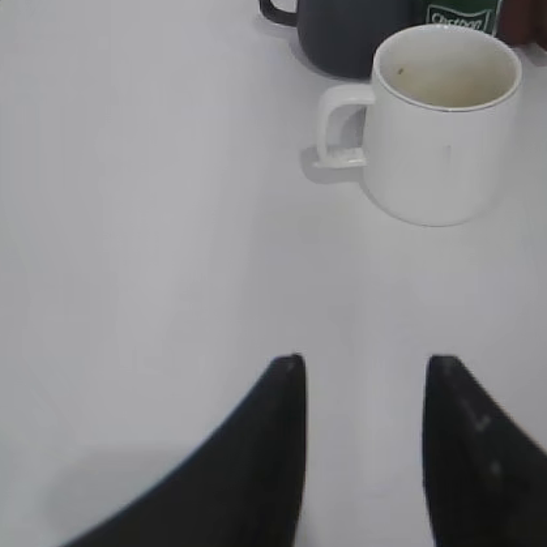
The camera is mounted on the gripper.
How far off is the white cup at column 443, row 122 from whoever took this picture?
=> 330 millimeters
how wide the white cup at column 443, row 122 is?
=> 105 millimeters
